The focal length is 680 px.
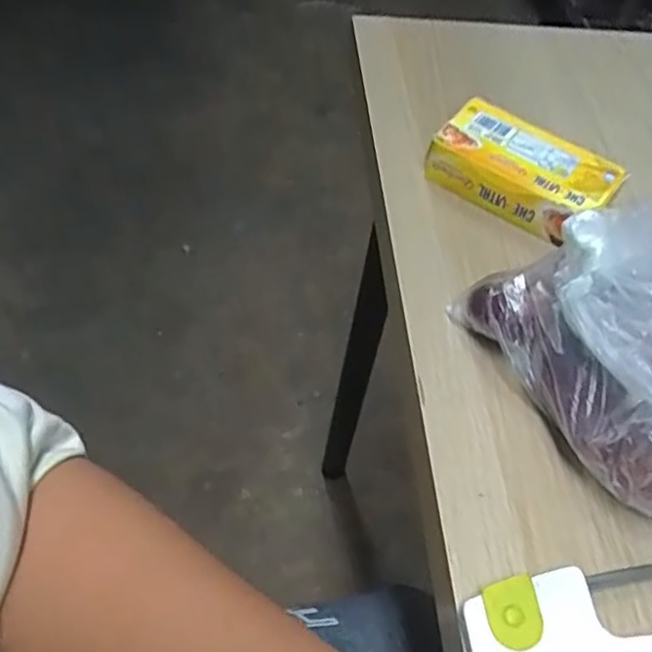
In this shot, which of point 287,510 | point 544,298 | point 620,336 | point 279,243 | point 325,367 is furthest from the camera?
point 279,243

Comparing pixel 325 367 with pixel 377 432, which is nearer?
pixel 377 432

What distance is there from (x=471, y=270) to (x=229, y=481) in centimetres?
80.4

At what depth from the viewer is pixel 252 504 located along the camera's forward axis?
1.112 metres

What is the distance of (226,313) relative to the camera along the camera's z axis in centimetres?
134.9

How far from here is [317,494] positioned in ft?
3.638

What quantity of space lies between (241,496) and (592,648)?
88.2 centimetres

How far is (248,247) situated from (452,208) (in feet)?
3.442

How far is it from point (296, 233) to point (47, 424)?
3.860ft

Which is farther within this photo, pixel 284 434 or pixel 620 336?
pixel 284 434

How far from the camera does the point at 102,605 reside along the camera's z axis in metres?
0.256

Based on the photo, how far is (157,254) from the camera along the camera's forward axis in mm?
1379

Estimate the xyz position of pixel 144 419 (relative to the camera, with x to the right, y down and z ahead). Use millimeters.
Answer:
(-310, 160, 1158)

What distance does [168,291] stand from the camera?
1.347 metres

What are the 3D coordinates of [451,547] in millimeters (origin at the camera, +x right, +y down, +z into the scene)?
(58, 102, 311)

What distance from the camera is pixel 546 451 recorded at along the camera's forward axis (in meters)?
0.352

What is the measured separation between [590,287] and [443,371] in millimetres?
85

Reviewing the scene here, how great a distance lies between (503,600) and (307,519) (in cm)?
83.9

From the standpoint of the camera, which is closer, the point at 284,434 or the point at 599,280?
the point at 599,280

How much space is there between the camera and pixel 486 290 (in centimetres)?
36.8

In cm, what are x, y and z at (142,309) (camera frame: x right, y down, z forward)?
(-35.9, -3.1, 134.0)

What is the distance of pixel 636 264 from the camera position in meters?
0.318

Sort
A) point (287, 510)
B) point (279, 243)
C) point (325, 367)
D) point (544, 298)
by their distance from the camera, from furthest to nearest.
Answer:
point (279, 243) > point (325, 367) > point (287, 510) > point (544, 298)
